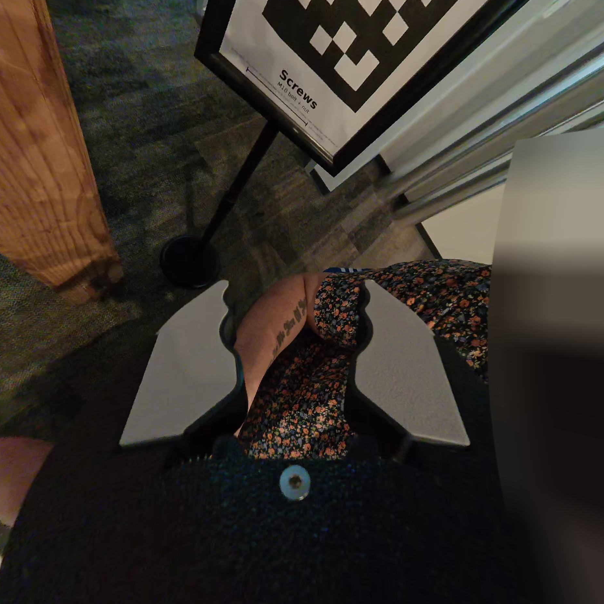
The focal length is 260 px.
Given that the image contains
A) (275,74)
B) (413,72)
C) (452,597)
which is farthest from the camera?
(275,74)

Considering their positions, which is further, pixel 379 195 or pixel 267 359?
pixel 379 195

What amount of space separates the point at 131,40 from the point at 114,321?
4.198ft

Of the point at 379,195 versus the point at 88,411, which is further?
the point at 379,195

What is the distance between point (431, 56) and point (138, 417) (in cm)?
41.8

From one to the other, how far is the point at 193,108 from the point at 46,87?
128.9 cm

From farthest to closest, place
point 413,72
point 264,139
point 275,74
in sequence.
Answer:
point 264,139 > point 275,74 > point 413,72

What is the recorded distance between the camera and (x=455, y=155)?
1467 mm

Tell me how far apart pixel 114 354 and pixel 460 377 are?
1.180m

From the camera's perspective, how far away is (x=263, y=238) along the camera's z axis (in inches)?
54.20

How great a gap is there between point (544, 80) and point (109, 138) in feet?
6.096

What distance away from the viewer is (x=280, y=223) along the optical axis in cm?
144.6

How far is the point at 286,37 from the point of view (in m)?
0.302

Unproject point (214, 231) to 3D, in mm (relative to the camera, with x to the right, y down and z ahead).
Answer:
(-282, -227, 832)

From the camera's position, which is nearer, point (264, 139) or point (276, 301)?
point (276, 301)

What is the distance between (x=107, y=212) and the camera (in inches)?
40.39

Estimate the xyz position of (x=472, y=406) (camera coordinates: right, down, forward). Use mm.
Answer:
(44, 27, 68)

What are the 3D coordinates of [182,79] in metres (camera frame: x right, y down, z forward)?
(-0.588, -1.093, 1.274)

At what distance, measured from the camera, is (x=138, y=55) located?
1.185 metres

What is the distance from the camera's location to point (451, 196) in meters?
1.641

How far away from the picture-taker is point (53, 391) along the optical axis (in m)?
0.871

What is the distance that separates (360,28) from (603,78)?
149.0cm

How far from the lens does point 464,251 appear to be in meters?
1.888
